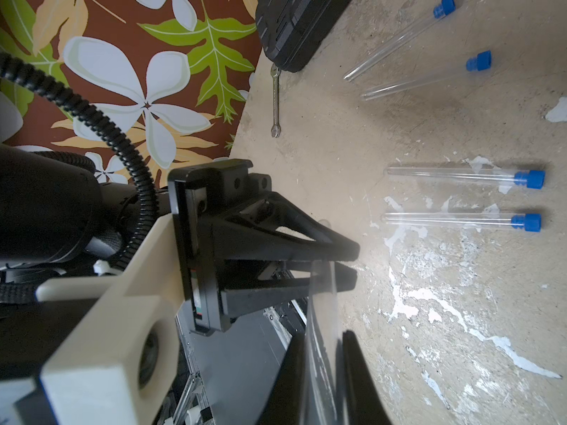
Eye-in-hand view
So how far away from us is the blue stopper seen at (530, 179) in this picture (cm)?

21.6 cm

Looking at the gripper, is the blue stopper seen at (530, 179) off to its left or its right?

right

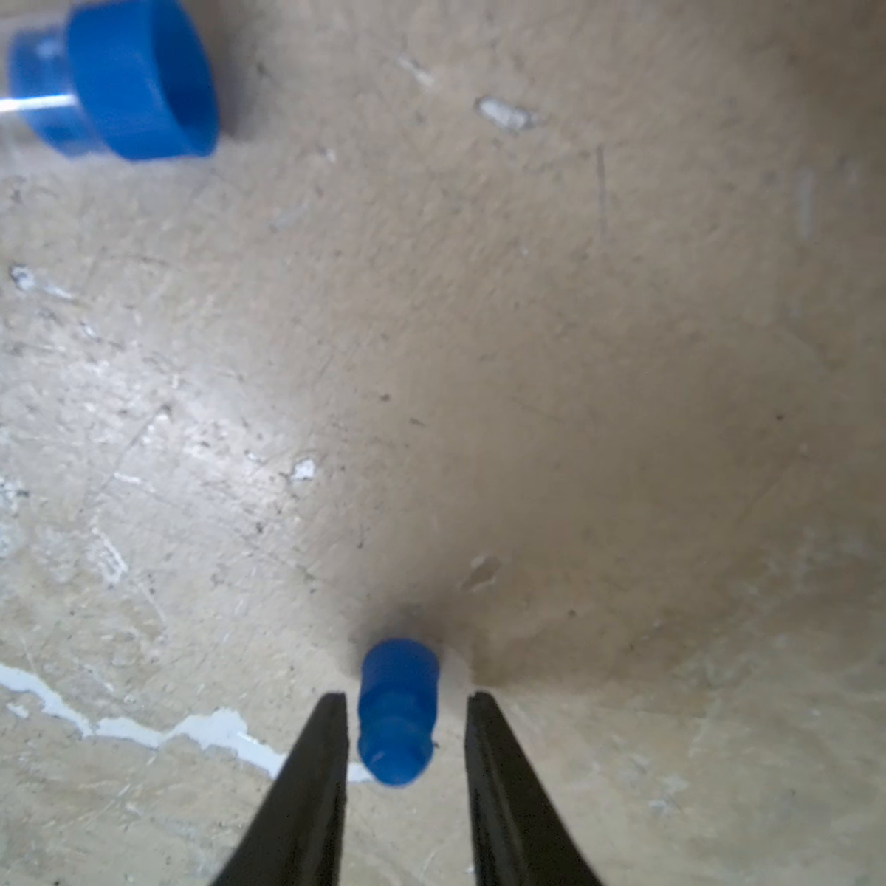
So how far away from us is the loose stopper in this picture (cm)?

9.1 cm

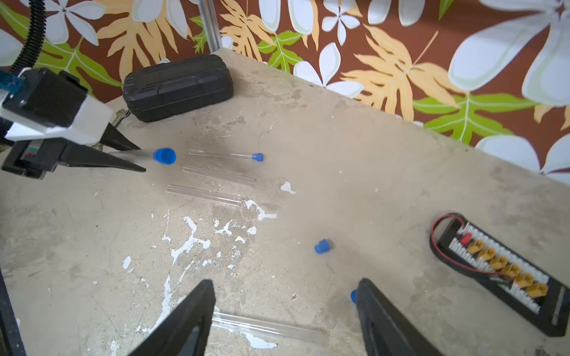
So how far away from us is the capped tube in this picture (cm)?

42.4 cm

